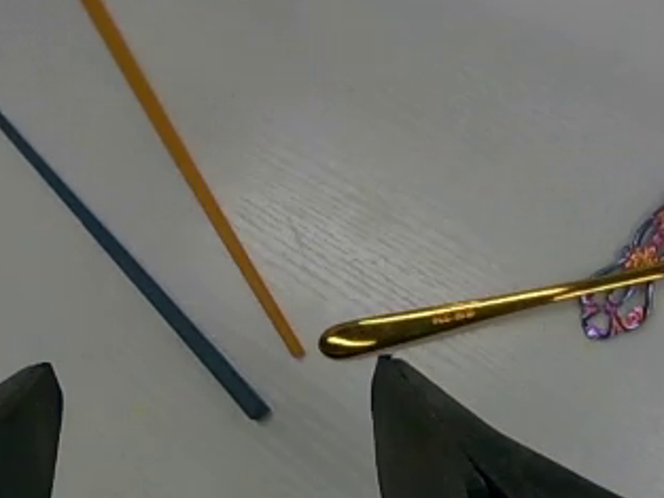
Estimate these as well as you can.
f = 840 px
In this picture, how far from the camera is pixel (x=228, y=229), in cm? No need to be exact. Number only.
30
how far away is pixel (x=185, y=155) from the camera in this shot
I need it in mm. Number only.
310
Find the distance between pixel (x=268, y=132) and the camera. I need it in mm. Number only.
307
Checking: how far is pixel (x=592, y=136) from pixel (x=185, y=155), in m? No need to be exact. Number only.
0.14
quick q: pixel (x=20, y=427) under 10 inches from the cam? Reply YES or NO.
YES
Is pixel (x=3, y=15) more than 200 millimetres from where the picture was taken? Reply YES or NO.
YES
